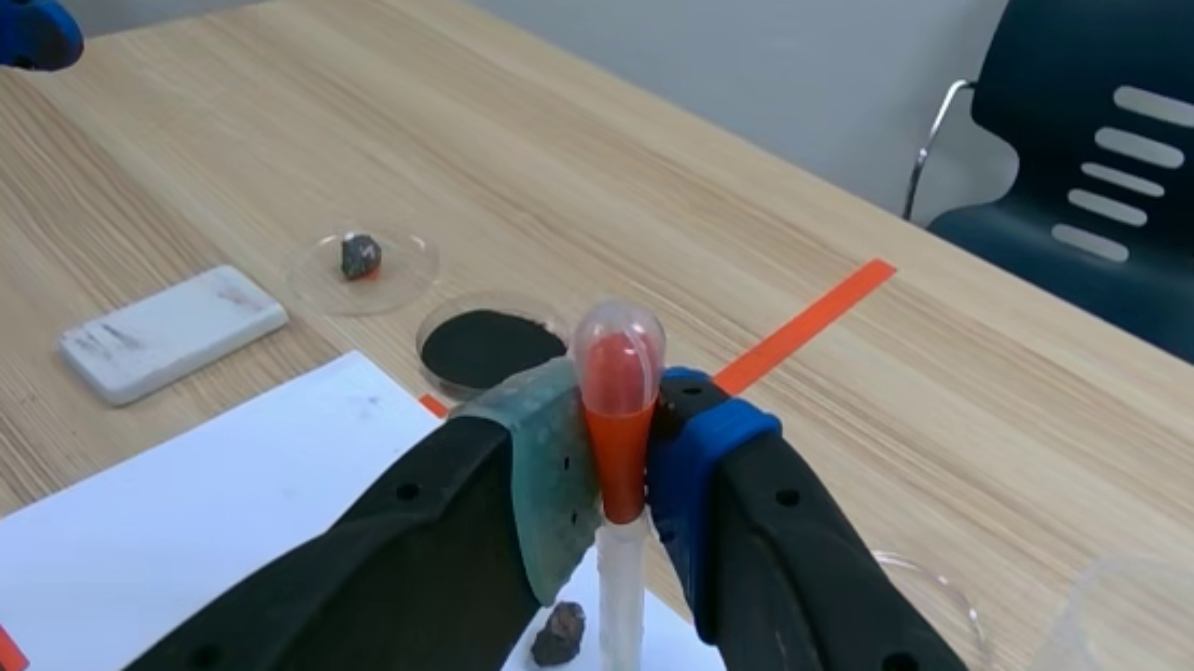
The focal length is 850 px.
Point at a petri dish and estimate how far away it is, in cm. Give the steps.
Location: (410, 266)
Edge pixels: (289, 269), (438, 269)
Size in pixels = 438 - 289 = 149 px
True size ≈ 9.3 cm
Depth = focal length × true size / size in pixels = 850 × 9.3 / 149 = 53.1 cm
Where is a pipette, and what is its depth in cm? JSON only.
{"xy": [619, 339], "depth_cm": 9.8}
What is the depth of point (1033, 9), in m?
1.032
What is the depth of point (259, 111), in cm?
67.5
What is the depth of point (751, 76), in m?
1.240
